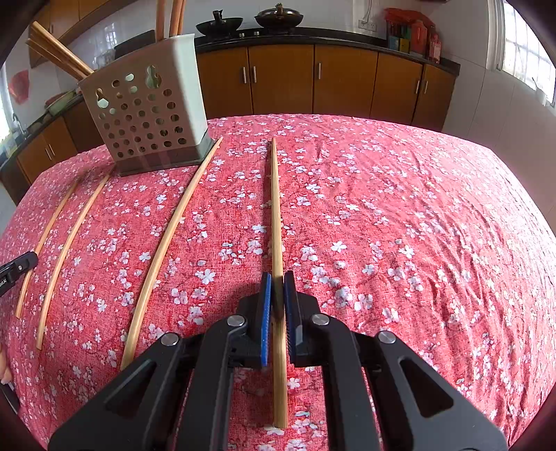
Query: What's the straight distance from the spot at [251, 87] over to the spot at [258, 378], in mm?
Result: 1382 millimeters.
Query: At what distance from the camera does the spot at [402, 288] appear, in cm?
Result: 12.5 centimeters.
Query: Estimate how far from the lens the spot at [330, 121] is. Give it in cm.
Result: 29.9 centimeters.
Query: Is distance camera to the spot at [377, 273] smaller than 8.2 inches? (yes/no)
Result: Yes.
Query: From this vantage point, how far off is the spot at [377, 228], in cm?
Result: 16.0 centimeters.
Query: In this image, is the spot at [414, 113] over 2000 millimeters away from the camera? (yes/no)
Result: No.
